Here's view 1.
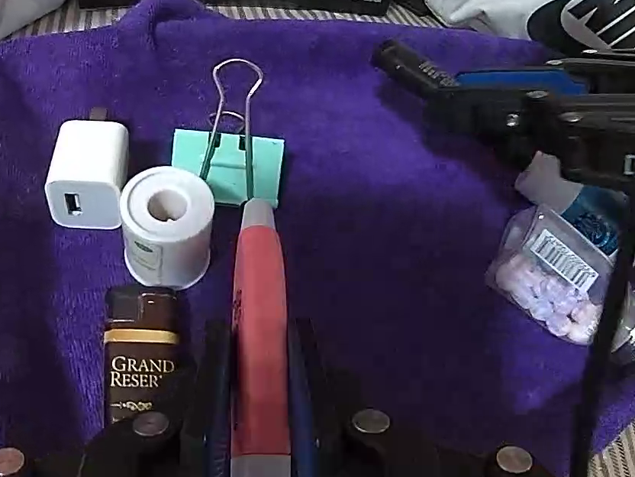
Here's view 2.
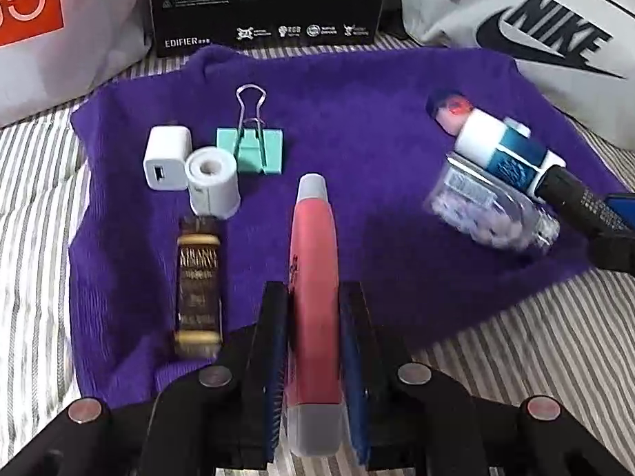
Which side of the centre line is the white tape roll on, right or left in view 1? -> Left
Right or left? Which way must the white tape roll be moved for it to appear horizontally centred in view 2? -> Right
